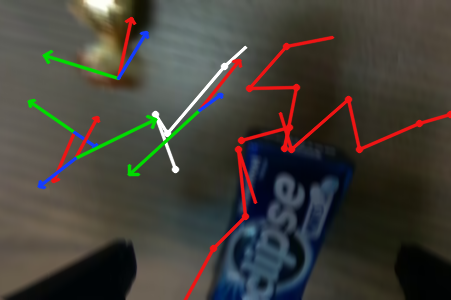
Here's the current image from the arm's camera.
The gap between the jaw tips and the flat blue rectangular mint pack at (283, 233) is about 0.7 centimetres.
